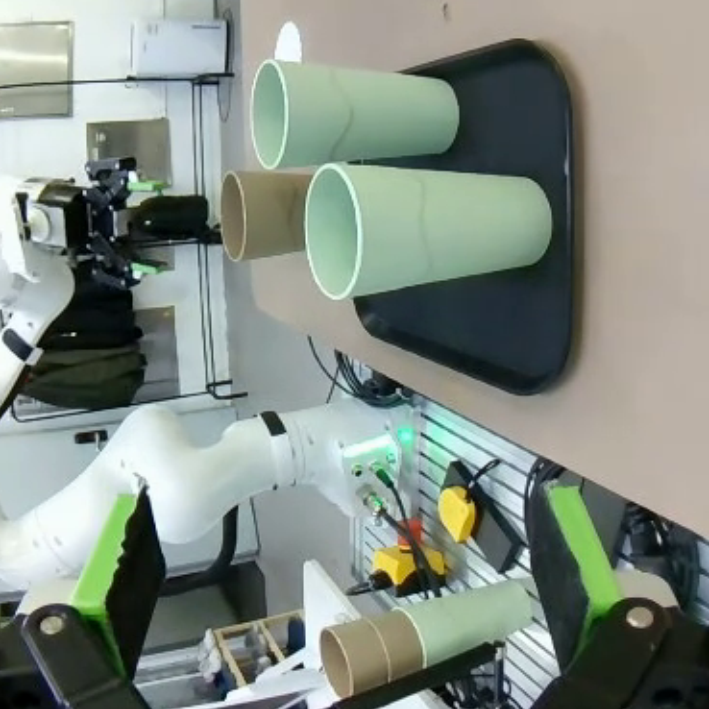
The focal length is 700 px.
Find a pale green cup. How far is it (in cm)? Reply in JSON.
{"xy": [387, 227], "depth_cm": 41.0}
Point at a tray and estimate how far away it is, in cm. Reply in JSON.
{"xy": [498, 329], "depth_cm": 55.1}
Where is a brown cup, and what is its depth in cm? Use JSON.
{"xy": [262, 202], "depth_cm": 62.2}
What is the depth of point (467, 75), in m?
0.544
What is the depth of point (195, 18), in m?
3.978
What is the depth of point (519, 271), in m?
0.519
